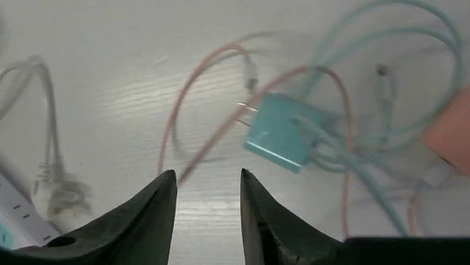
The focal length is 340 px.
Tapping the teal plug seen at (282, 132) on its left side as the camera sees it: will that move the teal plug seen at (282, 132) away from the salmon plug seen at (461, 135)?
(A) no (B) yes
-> (A)
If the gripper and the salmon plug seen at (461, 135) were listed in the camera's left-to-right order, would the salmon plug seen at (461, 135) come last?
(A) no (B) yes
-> (B)
